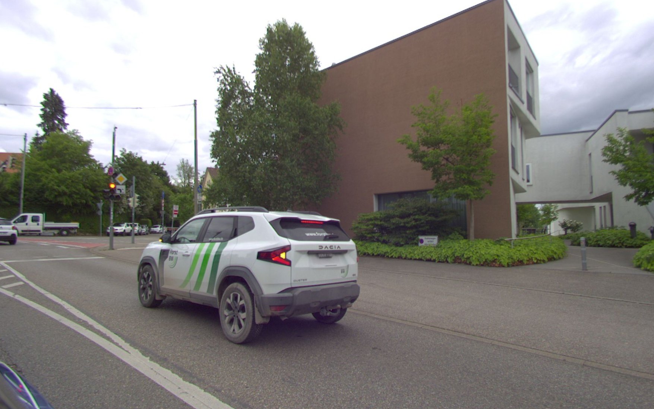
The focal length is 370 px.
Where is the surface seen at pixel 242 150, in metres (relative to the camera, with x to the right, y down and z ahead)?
(-3.52, -2.19, 15.50)

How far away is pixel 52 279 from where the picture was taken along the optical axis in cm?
875

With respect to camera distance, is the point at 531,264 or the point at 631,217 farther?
the point at 631,217

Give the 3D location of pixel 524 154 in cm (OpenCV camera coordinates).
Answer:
(1008, -247, 1915)

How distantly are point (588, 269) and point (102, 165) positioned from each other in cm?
4903

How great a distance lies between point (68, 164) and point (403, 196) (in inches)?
1555

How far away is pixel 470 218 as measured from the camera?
15.3 meters

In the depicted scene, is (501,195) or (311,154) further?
(311,154)

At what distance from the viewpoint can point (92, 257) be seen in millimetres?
15028

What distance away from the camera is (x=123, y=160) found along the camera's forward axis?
2067 inches

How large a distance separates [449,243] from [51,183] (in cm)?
4068

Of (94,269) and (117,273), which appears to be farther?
(94,269)

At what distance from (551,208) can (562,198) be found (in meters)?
10.6

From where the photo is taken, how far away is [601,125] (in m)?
22.4

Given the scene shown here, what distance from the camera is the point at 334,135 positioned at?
2054 cm

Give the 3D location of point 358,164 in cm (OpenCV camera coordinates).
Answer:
(165, -200, 1934)

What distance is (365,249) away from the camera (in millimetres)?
4086

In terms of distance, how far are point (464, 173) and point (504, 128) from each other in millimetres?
3530

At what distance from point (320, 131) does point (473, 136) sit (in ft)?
20.7

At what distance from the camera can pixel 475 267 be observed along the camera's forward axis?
11572mm

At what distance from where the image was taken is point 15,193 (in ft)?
122

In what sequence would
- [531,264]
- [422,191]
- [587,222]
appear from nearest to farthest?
[531,264] → [422,191] → [587,222]

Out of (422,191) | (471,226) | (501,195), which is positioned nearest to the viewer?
(471,226)
